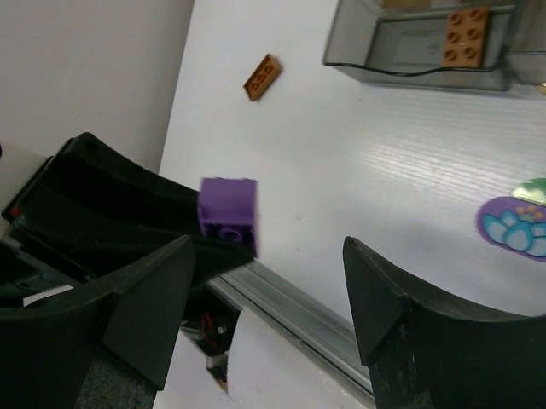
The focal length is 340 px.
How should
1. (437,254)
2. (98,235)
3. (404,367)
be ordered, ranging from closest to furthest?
1. (404,367)
2. (98,235)
3. (437,254)

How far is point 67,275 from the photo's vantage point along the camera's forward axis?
18.8 cm

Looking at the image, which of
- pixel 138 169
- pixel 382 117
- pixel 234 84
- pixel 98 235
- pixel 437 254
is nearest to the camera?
pixel 98 235

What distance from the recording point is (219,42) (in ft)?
1.884

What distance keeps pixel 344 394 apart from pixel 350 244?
0.298m

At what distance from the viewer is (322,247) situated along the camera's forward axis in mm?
401

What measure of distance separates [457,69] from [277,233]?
0.926 feet

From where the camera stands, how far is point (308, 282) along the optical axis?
0.412 m

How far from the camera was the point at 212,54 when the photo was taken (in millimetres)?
589

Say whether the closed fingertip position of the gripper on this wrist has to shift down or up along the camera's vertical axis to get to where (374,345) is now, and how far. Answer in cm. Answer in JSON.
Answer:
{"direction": "down", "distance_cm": 2.4}

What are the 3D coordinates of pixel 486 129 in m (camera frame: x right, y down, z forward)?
(0.178, -0.063, 0.287)

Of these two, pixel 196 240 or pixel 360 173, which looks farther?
pixel 360 173

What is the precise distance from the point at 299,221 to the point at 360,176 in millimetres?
99

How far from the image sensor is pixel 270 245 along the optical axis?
461 mm

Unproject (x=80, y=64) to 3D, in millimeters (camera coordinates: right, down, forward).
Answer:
(-360, -249, 596)

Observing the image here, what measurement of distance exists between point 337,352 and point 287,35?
0.416 m

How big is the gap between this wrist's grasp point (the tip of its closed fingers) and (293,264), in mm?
287

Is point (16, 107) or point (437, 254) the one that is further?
point (16, 107)

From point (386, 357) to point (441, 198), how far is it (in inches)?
10.09

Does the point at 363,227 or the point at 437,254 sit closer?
the point at 437,254

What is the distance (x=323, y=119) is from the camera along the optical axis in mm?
410

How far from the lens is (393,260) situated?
1.111ft

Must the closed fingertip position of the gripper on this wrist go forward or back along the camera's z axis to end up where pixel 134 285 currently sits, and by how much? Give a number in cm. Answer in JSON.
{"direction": "back", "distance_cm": 5.9}

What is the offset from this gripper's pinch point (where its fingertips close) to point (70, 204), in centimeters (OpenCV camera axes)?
(-10.7, -1.8, 2.9)

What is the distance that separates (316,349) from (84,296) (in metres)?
0.371

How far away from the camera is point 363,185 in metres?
0.367

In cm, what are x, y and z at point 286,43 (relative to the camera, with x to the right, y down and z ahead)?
(0.8, -22.1, 46.2)
